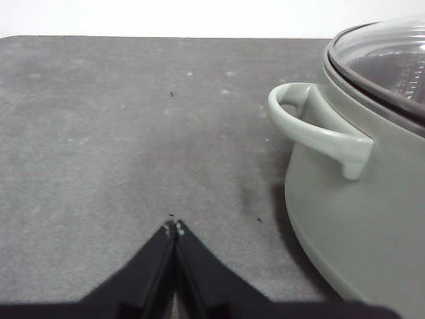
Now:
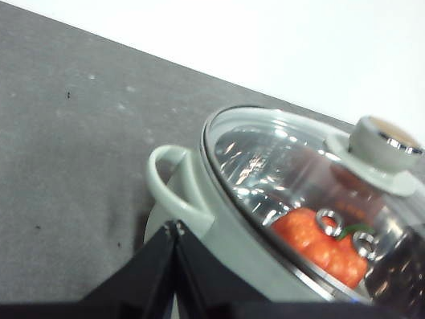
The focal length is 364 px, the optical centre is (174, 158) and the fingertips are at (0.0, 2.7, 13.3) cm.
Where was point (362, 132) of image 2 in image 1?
out of view
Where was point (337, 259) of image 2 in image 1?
out of view
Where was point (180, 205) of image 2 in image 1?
[323, 134]
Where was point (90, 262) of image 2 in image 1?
[232, 240]
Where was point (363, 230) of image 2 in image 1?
out of view
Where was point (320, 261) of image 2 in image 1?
out of view
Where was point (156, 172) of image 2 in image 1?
[282, 107]
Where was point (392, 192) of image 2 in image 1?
out of view
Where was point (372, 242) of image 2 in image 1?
out of view
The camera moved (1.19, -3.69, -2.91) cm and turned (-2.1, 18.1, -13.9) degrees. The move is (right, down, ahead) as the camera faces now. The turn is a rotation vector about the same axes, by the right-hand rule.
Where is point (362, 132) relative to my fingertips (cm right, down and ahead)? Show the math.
Match in image 1: out of view, so can't triangulate
Estimated depth ≈ 25.8 cm
Right of the camera = (x - centre x) * depth / focal length = (362 - 174) * 25.8 / 364 = 13.3 cm
Down from the camera = (y - centre y) * depth / focal length = (132 - 158) * 25.8 / 364 = -1.8 cm
Offset = (right, down, depth) - fingertips = (13.3, -1.8, 25.8) - (0.0, 2.7, 13.3) = (13.3, -4.5, 12.5) cm
Between the fingers? no
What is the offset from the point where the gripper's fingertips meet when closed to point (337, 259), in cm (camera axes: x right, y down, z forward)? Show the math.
Match in image 1: out of view, so can't triangulate
Estimated depth ≈ 27.9 cm
Right of the camera ≈ 12.4 cm
Down from the camera ≈ 7.6 cm
Offset = (right, down, depth) - fingertips = (12.4, 7.6, 27.9) - (0.0, 2.7, 13.3) = (12.4, 4.9, 14.6) cm
Between the fingers? no
